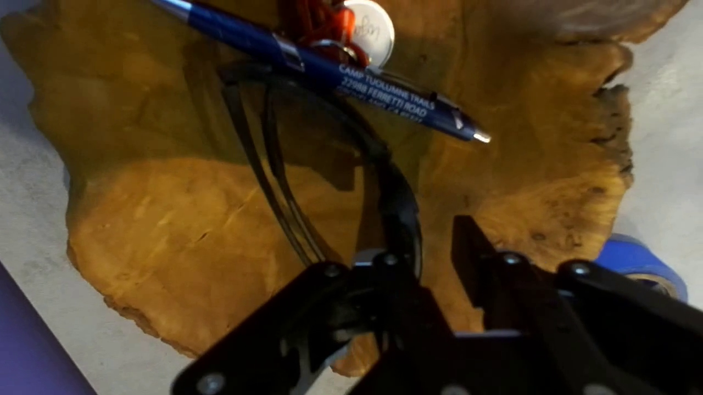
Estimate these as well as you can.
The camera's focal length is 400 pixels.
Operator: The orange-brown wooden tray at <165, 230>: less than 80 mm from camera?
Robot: no
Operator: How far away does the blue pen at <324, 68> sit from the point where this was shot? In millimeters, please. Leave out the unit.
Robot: 154
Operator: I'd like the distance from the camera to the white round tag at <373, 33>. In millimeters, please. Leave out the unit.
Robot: 164
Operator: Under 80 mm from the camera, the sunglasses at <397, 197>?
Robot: no
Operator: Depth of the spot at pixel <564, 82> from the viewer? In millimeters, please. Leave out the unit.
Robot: 153
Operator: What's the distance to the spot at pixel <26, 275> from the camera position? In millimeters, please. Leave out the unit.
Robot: 226
